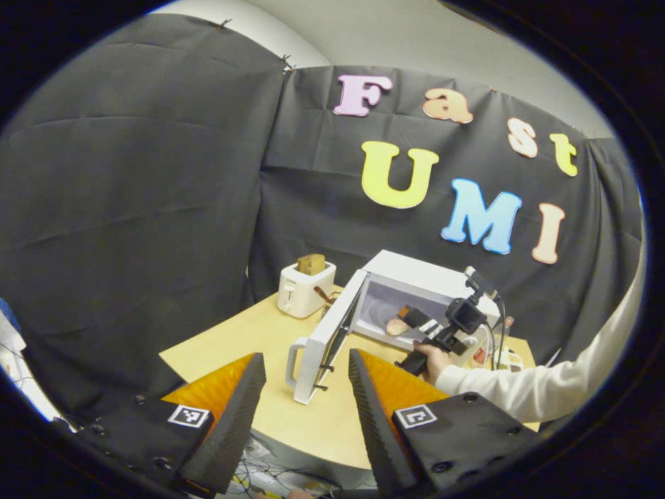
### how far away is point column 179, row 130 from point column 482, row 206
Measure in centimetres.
around 134.7 cm

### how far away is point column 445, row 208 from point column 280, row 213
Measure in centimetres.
around 81.2 cm

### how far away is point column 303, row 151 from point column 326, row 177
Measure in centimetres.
around 19.6 cm

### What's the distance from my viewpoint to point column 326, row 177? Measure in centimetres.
around 104.7 cm

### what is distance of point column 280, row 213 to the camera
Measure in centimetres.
around 113.3 cm

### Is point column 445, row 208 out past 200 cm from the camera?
no

